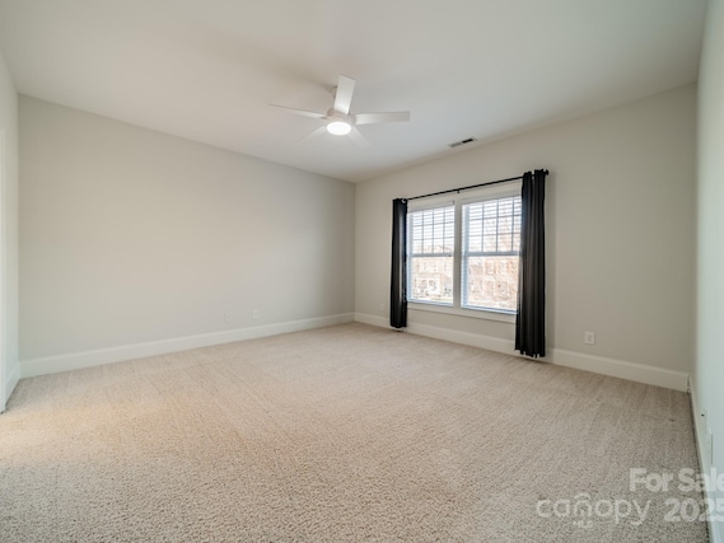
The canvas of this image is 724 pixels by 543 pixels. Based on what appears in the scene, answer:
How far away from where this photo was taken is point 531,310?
364 centimetres

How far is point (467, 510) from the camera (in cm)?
144

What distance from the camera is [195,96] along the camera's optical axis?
294 cm

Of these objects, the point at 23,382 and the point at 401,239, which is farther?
the point at 401,239

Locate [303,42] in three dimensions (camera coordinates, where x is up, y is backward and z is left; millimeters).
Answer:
(1661, -2250, 428)

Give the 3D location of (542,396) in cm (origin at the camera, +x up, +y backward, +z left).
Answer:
(-107, -273, -155)

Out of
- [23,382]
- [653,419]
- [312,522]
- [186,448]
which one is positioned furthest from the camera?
[23,382]

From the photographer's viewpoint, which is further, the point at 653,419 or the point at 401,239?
the point at 401,239

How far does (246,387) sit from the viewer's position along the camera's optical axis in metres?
2.83

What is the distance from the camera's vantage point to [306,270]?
5.35 metres

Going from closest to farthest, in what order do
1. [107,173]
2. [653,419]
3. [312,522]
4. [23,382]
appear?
[312,522]
[653,419]
[23,382]
[107,173]

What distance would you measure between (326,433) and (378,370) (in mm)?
1306

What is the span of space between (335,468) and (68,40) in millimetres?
3449

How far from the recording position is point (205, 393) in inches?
106

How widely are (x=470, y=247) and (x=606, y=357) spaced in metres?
1.95

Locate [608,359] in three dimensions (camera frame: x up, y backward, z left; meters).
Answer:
(-0.89, -3.24, -2.50)

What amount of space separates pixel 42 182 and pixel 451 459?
4.37m

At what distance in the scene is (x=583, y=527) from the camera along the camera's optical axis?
138cm

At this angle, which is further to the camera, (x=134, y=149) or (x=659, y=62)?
(x=134, y=149)

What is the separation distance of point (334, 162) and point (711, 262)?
421 cm

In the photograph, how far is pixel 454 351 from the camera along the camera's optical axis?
159 inches

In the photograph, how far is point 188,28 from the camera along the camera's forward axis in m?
2.12

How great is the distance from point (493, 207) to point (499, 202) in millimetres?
101
